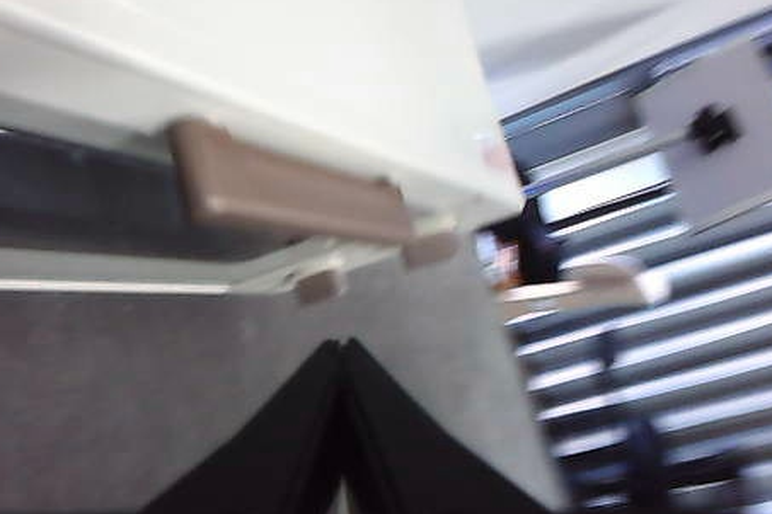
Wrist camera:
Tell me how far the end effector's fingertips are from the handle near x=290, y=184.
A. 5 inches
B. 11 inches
A.

